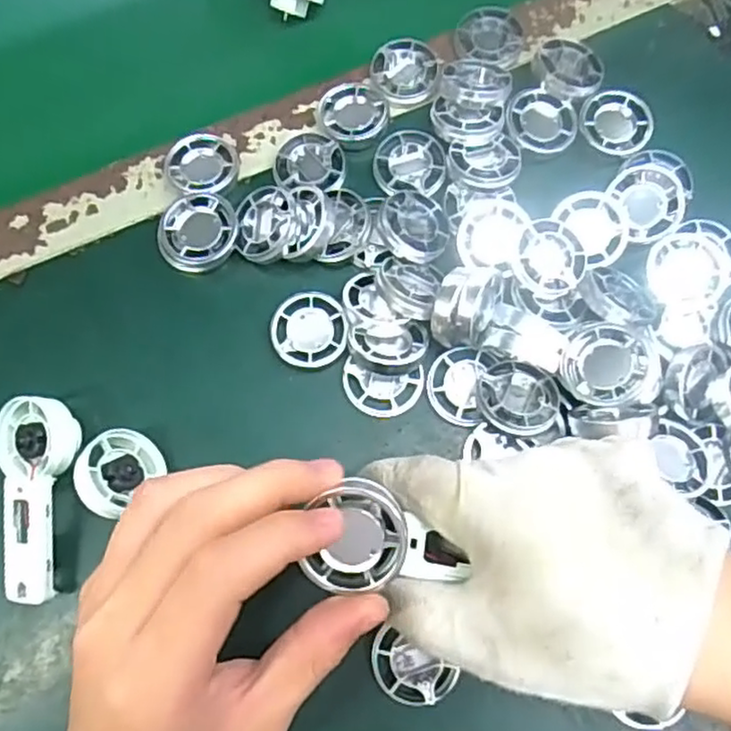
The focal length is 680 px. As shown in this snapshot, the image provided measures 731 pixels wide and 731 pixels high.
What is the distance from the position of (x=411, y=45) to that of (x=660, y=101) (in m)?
0.15

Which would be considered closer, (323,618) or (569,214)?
(323,618)

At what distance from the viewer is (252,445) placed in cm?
33.8

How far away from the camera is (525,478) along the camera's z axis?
0.747 feet

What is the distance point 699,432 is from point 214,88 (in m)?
0.33

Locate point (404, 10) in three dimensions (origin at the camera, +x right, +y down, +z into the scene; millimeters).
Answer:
(25, -228, 435)

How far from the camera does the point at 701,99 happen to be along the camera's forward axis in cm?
39.1

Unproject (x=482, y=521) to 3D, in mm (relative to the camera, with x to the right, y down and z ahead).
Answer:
(38, 51, 222)

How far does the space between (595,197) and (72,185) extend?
0.931 ft

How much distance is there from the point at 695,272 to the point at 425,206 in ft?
0.46

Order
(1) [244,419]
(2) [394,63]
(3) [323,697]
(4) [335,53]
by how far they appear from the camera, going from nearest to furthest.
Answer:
(3) [323,697] → (1) [244,419] → (2) [394,63] → (4) [335,53]

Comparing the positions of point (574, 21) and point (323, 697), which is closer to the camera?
point (323, 697)

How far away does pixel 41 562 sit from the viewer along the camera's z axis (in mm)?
309

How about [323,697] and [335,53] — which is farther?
[335,53]

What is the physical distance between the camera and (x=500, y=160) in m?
0.36

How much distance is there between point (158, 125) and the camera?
40.1 cm

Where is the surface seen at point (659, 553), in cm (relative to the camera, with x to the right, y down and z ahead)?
(9.3, 6.0, 21.5)

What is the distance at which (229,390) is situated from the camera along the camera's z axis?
34.2 centimetres

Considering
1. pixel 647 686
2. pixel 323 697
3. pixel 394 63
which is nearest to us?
pixel 647 686

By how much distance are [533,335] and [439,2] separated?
0.26 metres

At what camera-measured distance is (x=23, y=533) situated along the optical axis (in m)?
0.31

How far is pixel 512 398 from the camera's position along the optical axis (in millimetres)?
319

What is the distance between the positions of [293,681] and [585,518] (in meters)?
0.11
